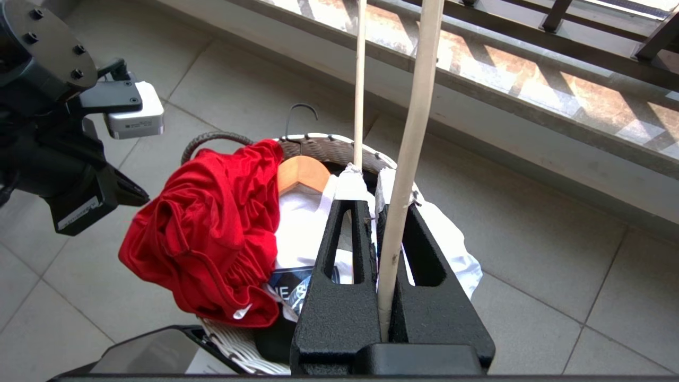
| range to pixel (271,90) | 94.5cm |
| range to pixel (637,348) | 63.6cm |
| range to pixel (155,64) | 104.9cm |
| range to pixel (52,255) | 93.5cm |
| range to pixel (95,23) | 114.4cm |
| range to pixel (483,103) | 59.2cm |
